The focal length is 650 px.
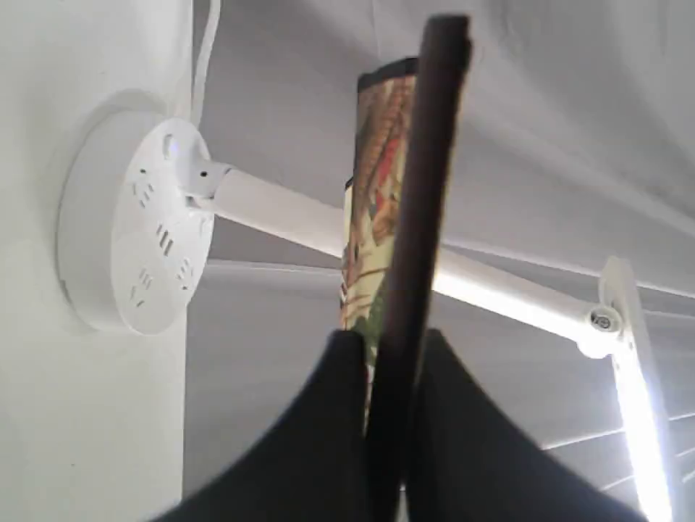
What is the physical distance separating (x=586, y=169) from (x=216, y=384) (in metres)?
0.836

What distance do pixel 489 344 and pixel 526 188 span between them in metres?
0.308

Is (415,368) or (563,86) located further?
(563,86)

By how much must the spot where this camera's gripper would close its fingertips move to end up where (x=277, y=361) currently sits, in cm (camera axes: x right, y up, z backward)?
(-14.6, -17.7, -120.0)

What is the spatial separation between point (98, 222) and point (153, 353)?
172 mm

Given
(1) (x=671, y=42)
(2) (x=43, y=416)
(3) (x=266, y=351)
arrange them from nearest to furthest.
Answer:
(2) (x=43, y=416), (1) (x=671, y=42), (3) (x=266, y=351)

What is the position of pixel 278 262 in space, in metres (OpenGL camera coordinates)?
(-0.135, -0.002, -1.282)

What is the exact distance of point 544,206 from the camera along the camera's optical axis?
1203 millimetres

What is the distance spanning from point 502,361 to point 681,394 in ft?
1.146

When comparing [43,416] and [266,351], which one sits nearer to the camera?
[43,416]

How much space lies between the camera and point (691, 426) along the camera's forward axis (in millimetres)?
1279

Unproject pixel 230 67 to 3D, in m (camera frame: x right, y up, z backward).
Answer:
(-0.220, 0.363, -1.222)

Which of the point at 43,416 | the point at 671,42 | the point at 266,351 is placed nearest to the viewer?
the point at 43,416

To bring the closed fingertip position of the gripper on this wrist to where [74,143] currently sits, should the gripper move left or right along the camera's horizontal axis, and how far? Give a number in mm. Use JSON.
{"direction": "left", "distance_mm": 161}

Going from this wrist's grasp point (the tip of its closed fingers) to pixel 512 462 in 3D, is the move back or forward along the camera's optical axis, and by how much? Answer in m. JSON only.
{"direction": "back", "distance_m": 0.049}

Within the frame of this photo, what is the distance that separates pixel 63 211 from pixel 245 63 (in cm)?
91.6

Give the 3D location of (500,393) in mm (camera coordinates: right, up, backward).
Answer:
(299, -257, -1281)

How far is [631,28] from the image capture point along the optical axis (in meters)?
1.135

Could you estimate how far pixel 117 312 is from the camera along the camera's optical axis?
0.394 meters

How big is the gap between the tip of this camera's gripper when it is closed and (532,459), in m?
0.050

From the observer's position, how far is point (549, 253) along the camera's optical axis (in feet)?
3.995

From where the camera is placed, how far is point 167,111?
477 mm

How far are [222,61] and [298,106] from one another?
165mm

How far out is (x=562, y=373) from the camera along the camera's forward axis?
1.261 metres

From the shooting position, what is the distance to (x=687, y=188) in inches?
46.39

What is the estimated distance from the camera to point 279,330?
4.295 feet
